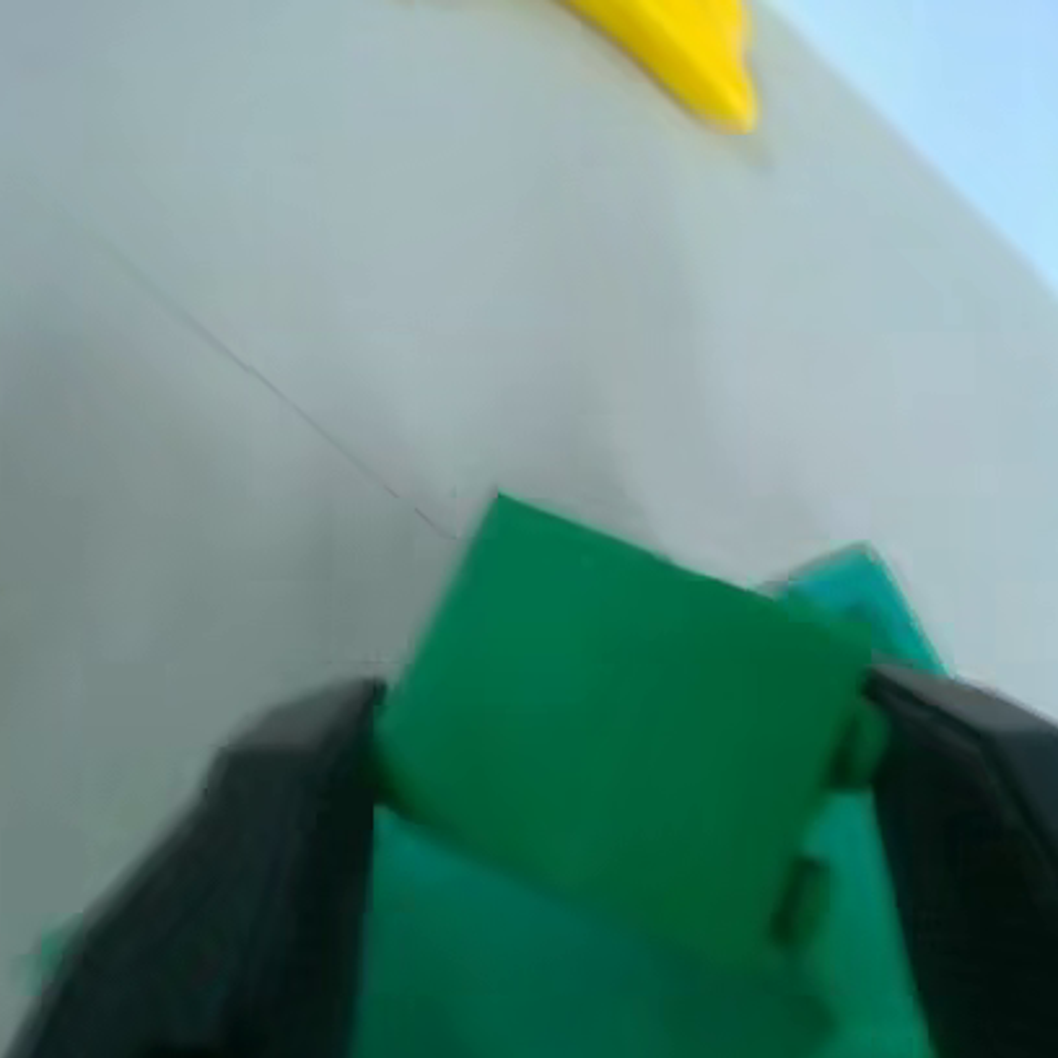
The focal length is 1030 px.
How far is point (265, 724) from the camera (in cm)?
8.9
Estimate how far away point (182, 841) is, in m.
0.069
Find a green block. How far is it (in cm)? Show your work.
Location: (613, 724)
Edges: (417, 651), (817, 803)
Size in pixels = sqrt((817 - 417)^2 + (803 - 651)^2) = 428 px
Actual size ≈ 3.8 cm
Depth = focal length * actual size / size in pixels = 1030 * 3.8 / 428 = 9.1 cm
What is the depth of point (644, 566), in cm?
9.3
